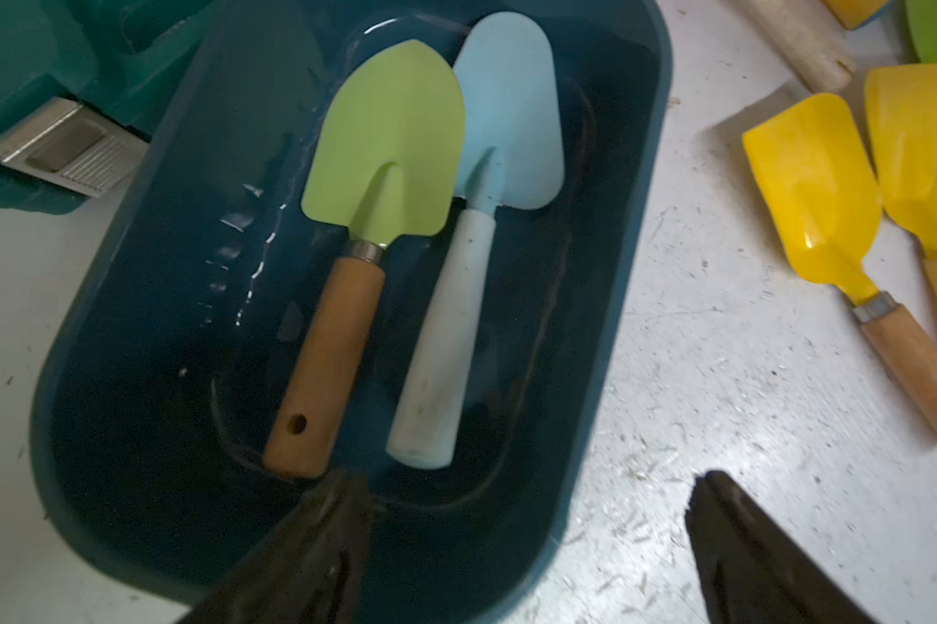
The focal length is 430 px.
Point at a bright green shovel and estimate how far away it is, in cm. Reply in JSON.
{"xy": [379, 187], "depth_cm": 20.4}
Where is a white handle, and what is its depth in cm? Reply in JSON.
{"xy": [418, 444], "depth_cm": 16.0}
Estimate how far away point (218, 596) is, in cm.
6.0
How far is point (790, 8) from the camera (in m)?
0.240
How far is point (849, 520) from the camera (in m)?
0.213
